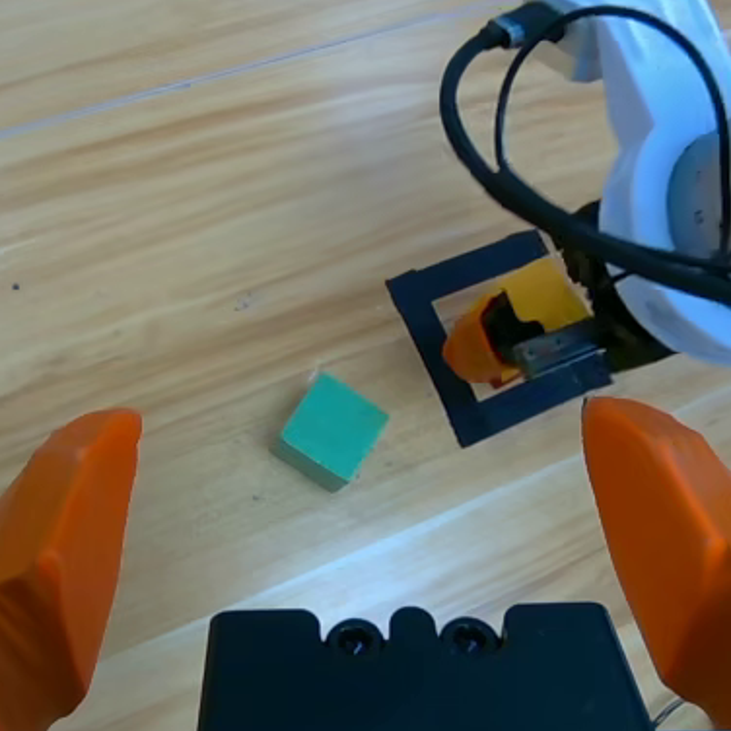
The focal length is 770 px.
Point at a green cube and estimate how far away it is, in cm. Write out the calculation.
Pixel: (333, 432)
Edges: (302, 474), (357, 391)
Apparent span = √((357 - 302)² + (474 - 391)²) = 100 px
True span ≈ 4.9 cm
Distance = focal length · true span / apparent span = 770 · 4.9 / 100 = 37.7 cm
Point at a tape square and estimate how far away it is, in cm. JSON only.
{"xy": [434, 343], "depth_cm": 42.8}
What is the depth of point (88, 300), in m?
0.41
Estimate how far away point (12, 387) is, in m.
0.39
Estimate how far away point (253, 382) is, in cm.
40.7
